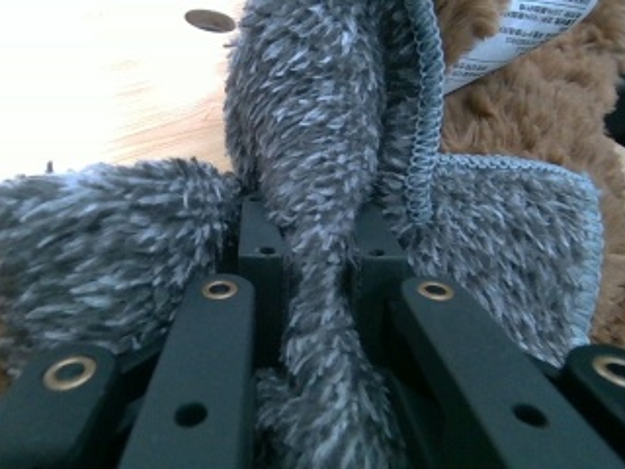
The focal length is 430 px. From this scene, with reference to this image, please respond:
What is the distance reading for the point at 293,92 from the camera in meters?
0.10

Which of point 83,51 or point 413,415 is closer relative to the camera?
point 413,415

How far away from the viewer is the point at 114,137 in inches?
9.93

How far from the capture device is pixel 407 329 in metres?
0.07

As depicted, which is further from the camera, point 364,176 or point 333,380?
point 364,176

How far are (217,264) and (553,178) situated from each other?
0.310ft

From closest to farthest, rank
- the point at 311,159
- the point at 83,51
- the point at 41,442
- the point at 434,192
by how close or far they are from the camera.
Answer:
the point at 41,442 < the point at 311,159 < the point at 434,192 < the point at 83,51

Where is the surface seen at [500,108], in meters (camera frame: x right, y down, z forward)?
(0.071, -0.048, 0.167)

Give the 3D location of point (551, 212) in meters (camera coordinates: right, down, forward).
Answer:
(0.063, -0.006, 0.117)

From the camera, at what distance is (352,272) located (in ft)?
0.29

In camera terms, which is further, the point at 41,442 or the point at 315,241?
the point at 315,241

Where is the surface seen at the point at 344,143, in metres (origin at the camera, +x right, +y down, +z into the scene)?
(0.007, -0.021, 0.099)

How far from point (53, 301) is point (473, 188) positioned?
10.7 cm

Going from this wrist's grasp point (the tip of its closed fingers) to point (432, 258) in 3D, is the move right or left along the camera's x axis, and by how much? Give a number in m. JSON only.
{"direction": "right", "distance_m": 0.034}

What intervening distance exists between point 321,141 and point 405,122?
2.9cm

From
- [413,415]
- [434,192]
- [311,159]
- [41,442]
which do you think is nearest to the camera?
[41,442]

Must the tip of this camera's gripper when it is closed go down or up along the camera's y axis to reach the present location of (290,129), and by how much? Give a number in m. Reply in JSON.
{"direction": "up", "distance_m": 0.020}

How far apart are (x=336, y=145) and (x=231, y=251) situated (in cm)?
3.5

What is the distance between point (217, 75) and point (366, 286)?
29.7cm

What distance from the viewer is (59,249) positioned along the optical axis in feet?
0.27

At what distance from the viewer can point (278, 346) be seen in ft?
0.28

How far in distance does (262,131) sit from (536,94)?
0.12 meters

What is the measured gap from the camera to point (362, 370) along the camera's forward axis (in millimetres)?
84

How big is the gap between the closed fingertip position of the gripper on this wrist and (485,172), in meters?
0.06

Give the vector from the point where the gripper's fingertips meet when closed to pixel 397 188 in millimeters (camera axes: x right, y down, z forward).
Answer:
(27, -8, 8)

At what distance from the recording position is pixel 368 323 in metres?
0.09

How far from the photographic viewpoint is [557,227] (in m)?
0.12
